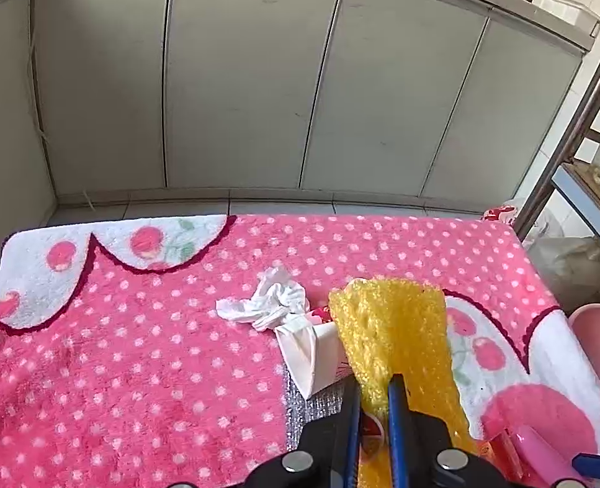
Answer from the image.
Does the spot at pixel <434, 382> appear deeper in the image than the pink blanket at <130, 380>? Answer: nope
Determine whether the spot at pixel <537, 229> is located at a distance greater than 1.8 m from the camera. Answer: nope
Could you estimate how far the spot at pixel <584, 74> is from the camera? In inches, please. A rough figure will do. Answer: 34 in
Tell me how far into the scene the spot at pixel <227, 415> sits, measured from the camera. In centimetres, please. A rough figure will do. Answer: 22 cm
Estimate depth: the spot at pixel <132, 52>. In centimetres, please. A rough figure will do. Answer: 80 cm
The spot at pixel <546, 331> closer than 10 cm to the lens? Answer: nope
